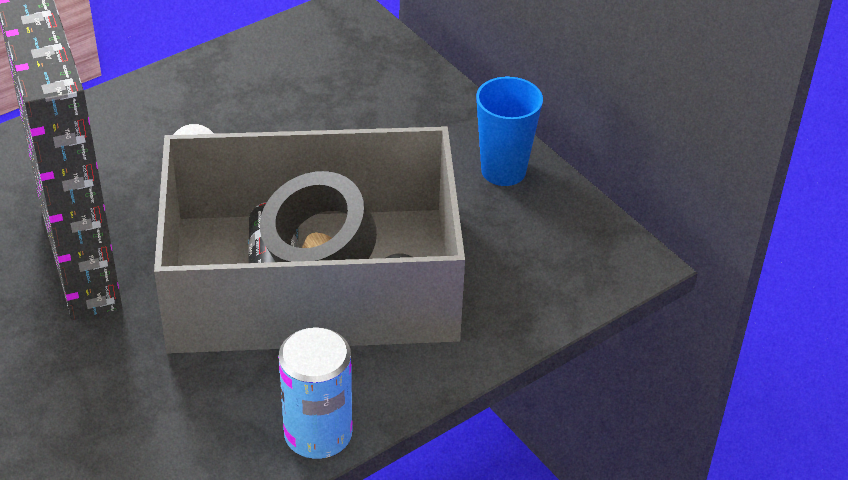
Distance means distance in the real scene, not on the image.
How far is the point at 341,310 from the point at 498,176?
0.986 feet

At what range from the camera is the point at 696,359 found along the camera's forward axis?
183.0 cm

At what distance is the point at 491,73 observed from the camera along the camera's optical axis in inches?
76.75

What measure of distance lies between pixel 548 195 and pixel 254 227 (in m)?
0.344

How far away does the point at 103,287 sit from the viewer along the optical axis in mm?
1524

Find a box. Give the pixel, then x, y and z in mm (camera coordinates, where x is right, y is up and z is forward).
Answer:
(61,154), at (-339, 80, 1389)

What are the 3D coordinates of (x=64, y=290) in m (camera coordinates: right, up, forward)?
(-0.369, -0.052, 1.527)

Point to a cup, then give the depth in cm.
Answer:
[507, 133], 163.5 cm

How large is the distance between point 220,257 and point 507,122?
34.4cm

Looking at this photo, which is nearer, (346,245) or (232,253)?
(346,245)

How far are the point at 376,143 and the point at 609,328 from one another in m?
0.316

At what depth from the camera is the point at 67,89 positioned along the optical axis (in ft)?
4.427

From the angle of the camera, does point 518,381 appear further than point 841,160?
No

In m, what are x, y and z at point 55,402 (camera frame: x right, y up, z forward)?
(-0.363, -0.160, 1.464)

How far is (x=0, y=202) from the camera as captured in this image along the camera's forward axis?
1.664m

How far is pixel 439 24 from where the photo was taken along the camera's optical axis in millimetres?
2008

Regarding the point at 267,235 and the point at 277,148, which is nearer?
the point at 267,235

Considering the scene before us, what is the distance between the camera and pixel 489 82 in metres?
1.662

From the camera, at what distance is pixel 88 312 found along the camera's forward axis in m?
1.541
